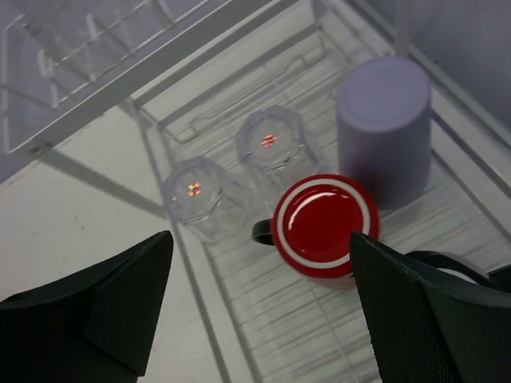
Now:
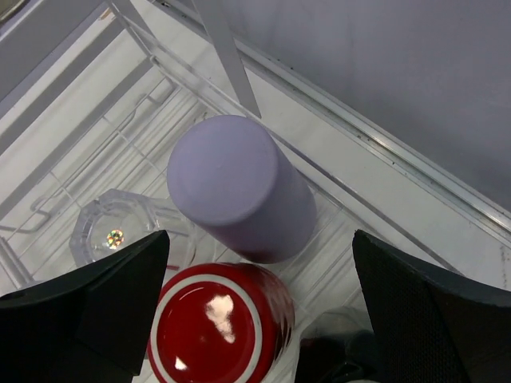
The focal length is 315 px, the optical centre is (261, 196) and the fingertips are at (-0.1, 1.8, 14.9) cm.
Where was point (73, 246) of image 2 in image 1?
[238, 138]
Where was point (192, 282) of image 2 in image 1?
[320, 183]
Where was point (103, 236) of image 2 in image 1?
[261, 137]
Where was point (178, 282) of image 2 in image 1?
[309, 181]
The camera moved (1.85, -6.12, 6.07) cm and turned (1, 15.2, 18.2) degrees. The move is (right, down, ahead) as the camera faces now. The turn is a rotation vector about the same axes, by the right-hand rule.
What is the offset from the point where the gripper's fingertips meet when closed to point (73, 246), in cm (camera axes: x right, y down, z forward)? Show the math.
In image 1: (238, 138)
Lens distortion: small
Without the rotation = (238, 138) rotated by (-1, -15.2, -18.2) degrees = (134, 165)
Parallax in y = 165 − 246 = -81 px
Pixels from centre = 165 − 196 = -31 px
Depth = (focal length × move down − pixels from centre × move ahead) / parallax = (315 × (-6.12) − (-31) × 6.07) / (-81) = (-1927.8 − (-188.17)) / (-81) = -1739.63 / (-81) = 21.5 cm
Right of the camera ≈ -13.1 cm
Down from the camera ≈ 3.5 cm
Offset = (right, down, depth) − fingertips = (-13.1, 3.5, 21.5) − (-0.1, 1.8, 14.9) = (-13.0, 1.7, 6.6) cm
If I closed now, would that point be between the fingertips? no
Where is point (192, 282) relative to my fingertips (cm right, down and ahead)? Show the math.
In image 1: (320, 183)
Lens distortion: small
Without the rotation = (320, 183) rotated by (-1, -15.2, -18.2) degrees = (231, 184)
Parallax in y = 184 − 282 = -98 px
Pixels from centre = 184 − 196 = -12 px
Depth = (focal length × move down − pixels from centre × move ahead) / parallax = (315 × (-6.12) − (-12) × 6.07) / (-98) = (-1927.8 − (-72.84)) / (-98) = -1854.96 / (-98) = 18.9 cm
Right of the camera = (x − centre x) × depth / focal length = (192 − 261) × 18.9 / 315 = -4.1 cm
Down from the camera = (y − centre y) × depth / focal length = (282 − 196) × 18.9 / 315 = 5.2 cm
Offset = (right, down, depth) − fingertips = (-4.1, 5.2, 18.9) − (-0.1, 1.8, 14.9) = (-4.0, 3.4, 4.0) cm
If I closed now, would that point be between the fingertips? no
